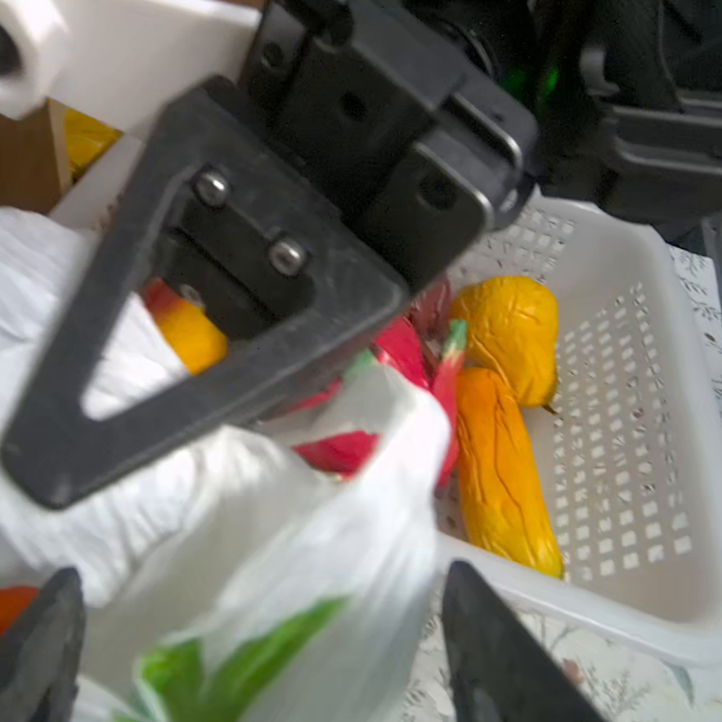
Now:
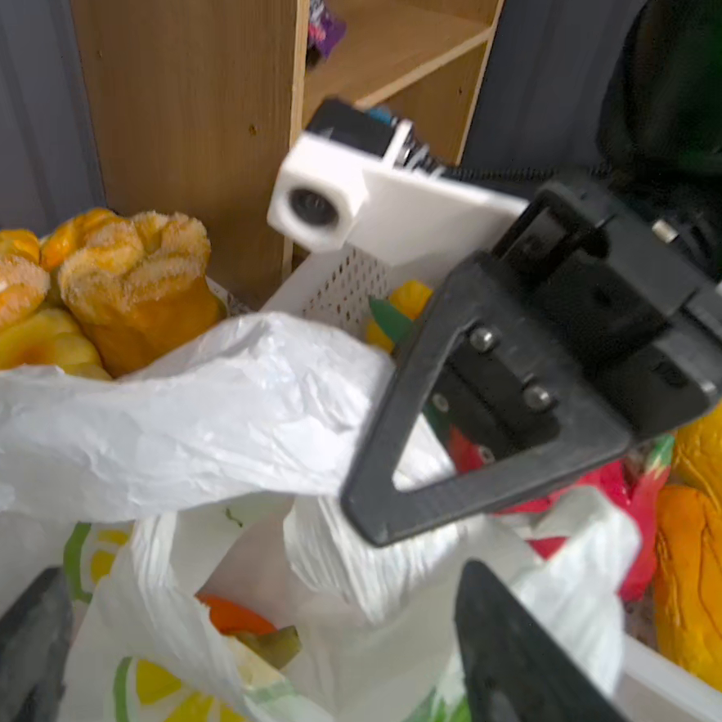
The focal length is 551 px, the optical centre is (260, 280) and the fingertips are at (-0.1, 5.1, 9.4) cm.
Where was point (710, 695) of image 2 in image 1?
[514, 569]
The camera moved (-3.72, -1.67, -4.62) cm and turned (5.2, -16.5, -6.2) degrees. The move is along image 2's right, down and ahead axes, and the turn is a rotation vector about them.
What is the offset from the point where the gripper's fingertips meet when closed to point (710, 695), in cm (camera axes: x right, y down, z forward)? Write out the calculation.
Match in image 1: (514, 569)
Lens distortion: small, but non-square pixels can throw off triangulation
Depth by eye ≈ 21.2 cm
Right of the camera ≈ 17.4 cm
Down from the camera ≈ 15.0 cm
Offset = (right, down, depth) - fingertips = (17.4, 15.0, 21.2) - (-0.1, 5.1, 9.4) = (17.5, 9.9, 11.8) cm
Between the fingers? no
